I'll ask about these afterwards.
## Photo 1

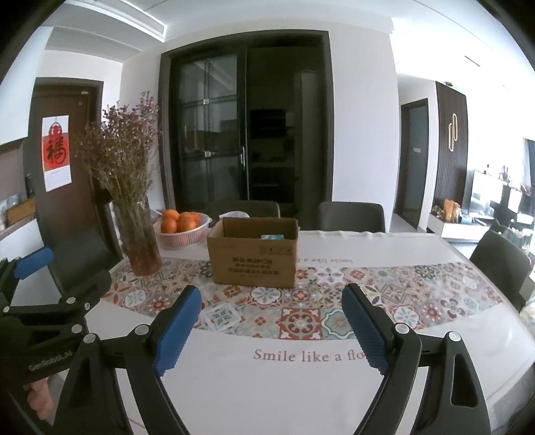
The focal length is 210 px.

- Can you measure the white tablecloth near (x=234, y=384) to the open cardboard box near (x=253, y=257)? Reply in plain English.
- I'd say 31.2 cm.
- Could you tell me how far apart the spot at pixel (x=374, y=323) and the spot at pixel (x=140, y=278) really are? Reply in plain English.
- Close to 70.9 cm.
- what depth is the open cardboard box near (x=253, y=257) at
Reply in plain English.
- The open cardboard box near (x=253, y=257) sits about 52.2 cm away.
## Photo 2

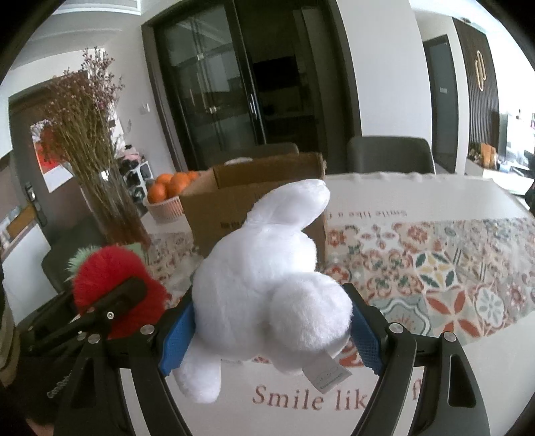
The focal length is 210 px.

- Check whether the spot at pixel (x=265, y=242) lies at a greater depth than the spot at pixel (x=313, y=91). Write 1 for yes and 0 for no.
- 0
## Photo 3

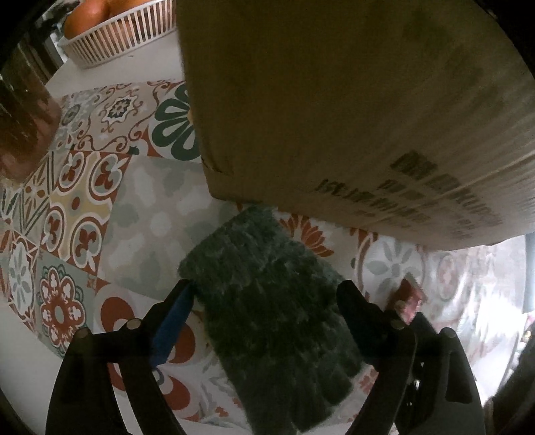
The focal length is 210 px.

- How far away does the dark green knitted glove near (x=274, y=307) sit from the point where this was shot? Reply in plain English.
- It's roughly 10.2 cm from the lens.
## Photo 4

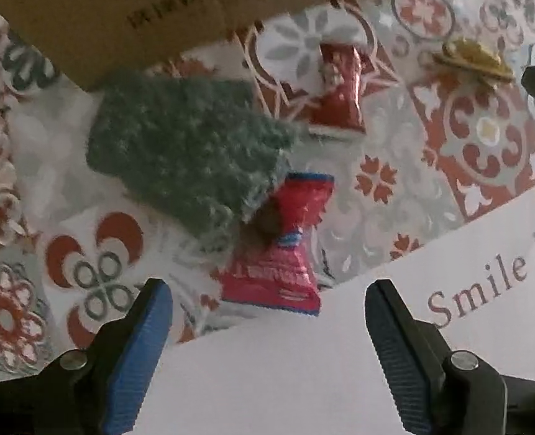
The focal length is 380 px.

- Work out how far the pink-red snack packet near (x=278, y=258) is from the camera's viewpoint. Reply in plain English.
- It's roughly 20.2 cm from the lens.
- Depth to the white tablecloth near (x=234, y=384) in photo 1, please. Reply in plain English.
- Looks like 29.0 cm.
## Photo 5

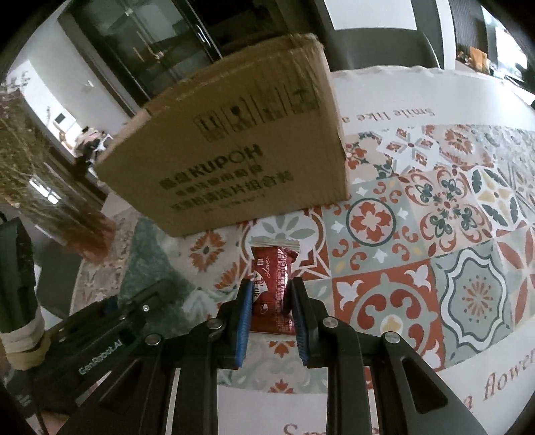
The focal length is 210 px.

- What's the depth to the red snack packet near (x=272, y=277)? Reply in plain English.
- 11.6 cm, roughly.
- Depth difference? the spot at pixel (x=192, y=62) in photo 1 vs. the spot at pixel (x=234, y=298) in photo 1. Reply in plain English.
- The spot at pixel (x=192, y=62) in photo 1 is farther by 87.6 cm.
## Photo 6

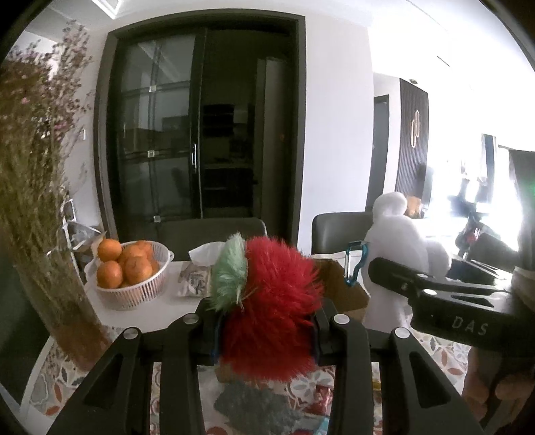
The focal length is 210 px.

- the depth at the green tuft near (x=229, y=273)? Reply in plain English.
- Depth: 9.1 cm.
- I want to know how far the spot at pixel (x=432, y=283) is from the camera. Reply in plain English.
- Depth: 8.1 cm.
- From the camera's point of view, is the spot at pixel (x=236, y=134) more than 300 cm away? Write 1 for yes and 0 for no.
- 0
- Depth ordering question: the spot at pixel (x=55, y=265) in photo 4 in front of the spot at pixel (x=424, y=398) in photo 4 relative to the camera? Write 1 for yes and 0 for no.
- 0
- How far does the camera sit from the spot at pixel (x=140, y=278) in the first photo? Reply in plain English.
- The camera is 58.0 cm from the spot at pixel (x=140, y=278) in the first photo.
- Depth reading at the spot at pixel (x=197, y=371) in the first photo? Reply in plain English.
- 31.2 cm, roughly.
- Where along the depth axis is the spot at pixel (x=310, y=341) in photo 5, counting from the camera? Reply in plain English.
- Roughly 7.0 cm from the viewpoint.
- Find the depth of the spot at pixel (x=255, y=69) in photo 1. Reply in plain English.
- 145.5 cm, roughly.
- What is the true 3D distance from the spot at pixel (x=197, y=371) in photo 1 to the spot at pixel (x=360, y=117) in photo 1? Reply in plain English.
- Roughly 181.8 cm in a straight line.
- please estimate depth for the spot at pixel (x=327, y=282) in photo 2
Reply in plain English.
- Around 8.5 cm.
